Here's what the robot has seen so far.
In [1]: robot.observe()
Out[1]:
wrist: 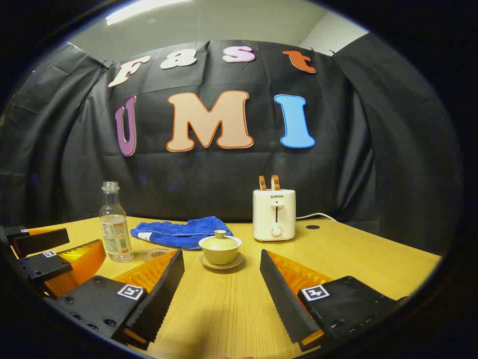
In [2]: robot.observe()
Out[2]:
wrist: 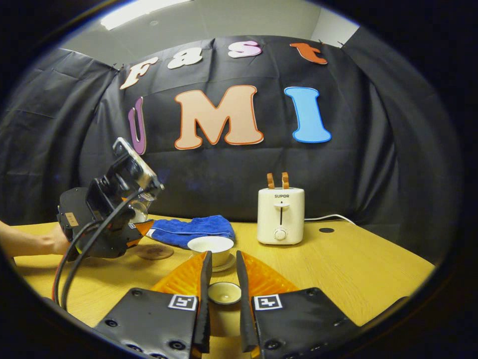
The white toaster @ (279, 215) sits 16 inches from the camera.
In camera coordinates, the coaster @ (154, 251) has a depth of 13 inches.
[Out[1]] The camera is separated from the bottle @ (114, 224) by 10 inches.
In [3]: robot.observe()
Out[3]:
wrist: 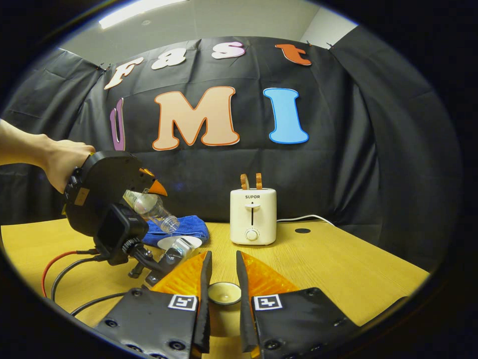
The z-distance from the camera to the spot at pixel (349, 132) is 23 inches.
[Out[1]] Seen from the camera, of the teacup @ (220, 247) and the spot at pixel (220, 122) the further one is the spot at pixel (220, 122).
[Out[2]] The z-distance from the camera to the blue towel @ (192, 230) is 17 inches.
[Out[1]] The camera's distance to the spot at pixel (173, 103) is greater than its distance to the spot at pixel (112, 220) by 16 inches.
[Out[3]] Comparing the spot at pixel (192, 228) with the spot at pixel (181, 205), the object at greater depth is the spot at pixel (181, 205).
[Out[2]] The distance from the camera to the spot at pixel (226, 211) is 27 inches.
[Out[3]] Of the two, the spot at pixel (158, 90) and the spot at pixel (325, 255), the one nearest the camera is the spot at pixel (325, 255).
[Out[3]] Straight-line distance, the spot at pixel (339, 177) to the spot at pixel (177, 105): 32 inches.
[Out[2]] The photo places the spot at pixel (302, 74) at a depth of 23 inches.
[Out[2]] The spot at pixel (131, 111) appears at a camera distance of 27 inches.
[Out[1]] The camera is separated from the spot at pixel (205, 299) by 7 inches.
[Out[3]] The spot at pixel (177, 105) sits 25 inches from the camera.
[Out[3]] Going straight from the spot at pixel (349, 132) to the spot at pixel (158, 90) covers 38 inches.
